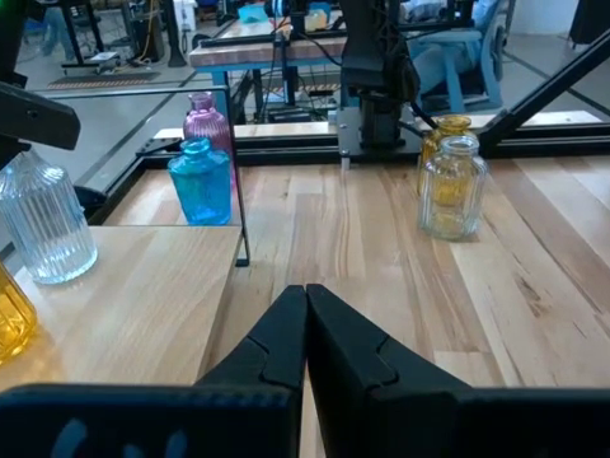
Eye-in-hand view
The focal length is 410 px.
**Distance, the point at (71, 191) to the point at (374, 32) in m? Roughly is fine. Answer in JSON.**
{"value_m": 0.38}

**Distance, the point at (6, 355) to the point at (445, 341) in m? Roughly is fine. Answer in JSON.**
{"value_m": 0.32}

**Distance, the point at (512, 303) to the point at (126, 79) in m? Roughly is fine. Answer in JSON.**
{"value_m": 5.01}

